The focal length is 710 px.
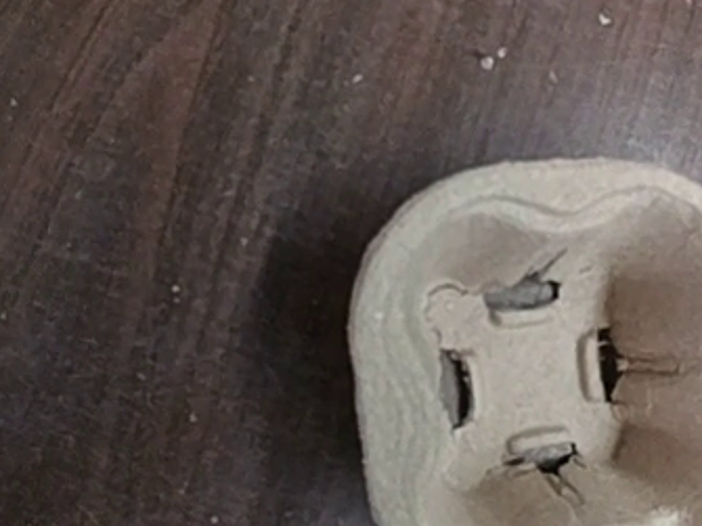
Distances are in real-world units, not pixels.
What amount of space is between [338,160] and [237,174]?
0.03 m

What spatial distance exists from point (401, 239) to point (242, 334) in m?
0.06

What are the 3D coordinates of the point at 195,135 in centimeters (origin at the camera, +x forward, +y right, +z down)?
(19.6, -4.4, -3.6)

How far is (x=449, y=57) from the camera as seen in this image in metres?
0.20

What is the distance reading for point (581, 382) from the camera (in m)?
0.19

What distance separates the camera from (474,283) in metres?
0.19

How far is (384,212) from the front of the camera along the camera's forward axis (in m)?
0.20

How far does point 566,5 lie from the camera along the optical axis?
20.8 centimetres

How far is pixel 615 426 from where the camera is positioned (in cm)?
19.3

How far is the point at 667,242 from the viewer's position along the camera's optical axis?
6.68 inches

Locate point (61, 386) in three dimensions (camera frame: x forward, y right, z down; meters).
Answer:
(0.185, -0.082, 0.033)

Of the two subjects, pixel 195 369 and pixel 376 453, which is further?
pixel 195 369

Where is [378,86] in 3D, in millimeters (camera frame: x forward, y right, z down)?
(201, 7, -51)

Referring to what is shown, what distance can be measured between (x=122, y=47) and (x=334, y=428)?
0.13 metres

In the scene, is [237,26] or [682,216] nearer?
[682,216]

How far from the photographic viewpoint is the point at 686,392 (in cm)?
16.6

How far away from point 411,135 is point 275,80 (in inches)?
1.67

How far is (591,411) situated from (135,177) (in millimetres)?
147

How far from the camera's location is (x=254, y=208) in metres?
0.20

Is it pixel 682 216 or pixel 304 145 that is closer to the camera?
pixel 682 216

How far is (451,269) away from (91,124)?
0.11 metres
